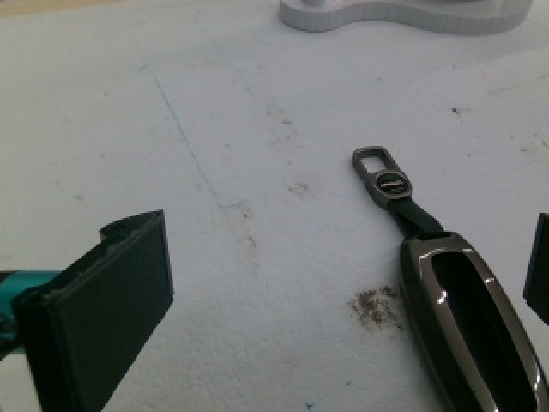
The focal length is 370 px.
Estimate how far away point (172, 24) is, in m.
0.31
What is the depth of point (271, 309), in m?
0.15
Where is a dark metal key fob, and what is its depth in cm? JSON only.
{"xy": [472, 339], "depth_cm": 14.2}
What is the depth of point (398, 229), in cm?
18.6
